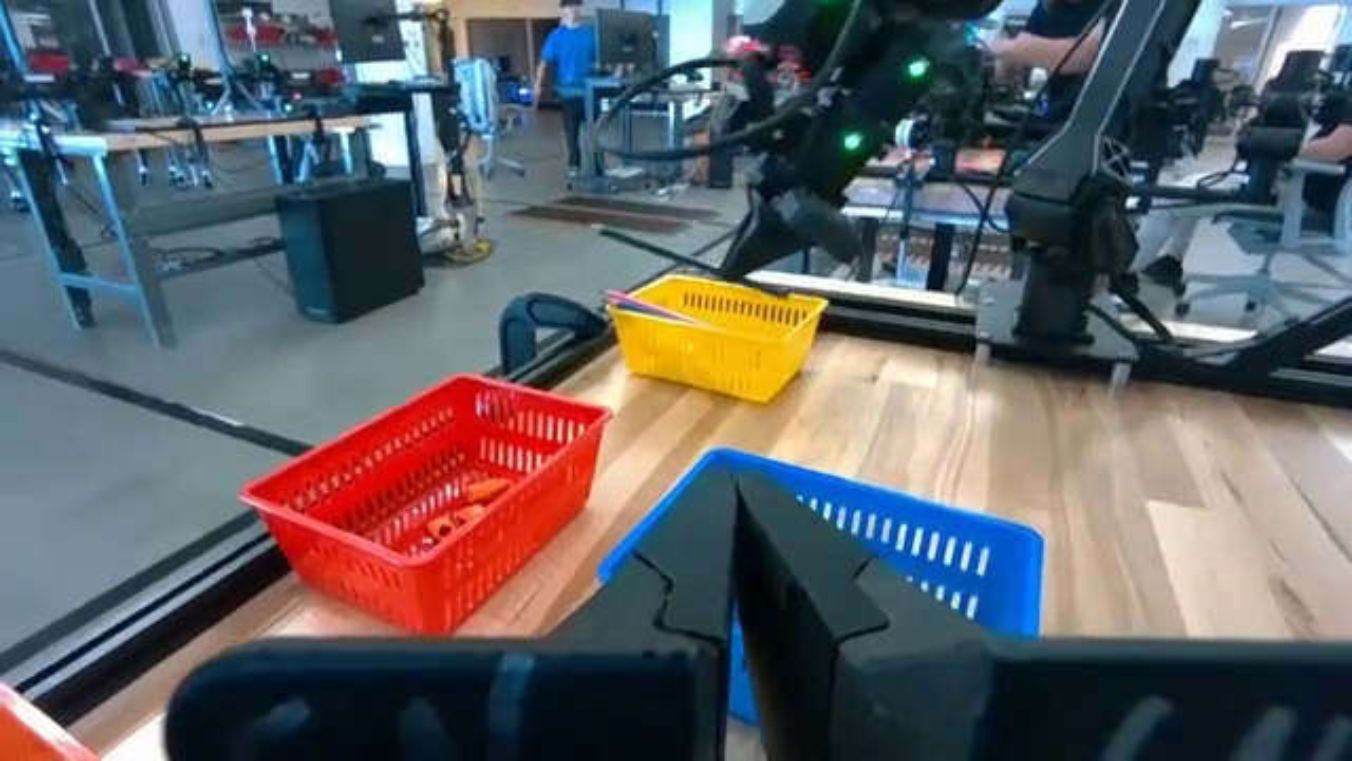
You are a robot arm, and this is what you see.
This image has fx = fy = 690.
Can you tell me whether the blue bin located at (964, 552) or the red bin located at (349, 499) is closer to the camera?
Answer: The blue bin, I think.
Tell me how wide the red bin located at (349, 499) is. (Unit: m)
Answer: Best guess: 0.167 metres.
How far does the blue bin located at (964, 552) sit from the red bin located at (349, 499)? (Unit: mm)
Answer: Roughly 304 millimetres.
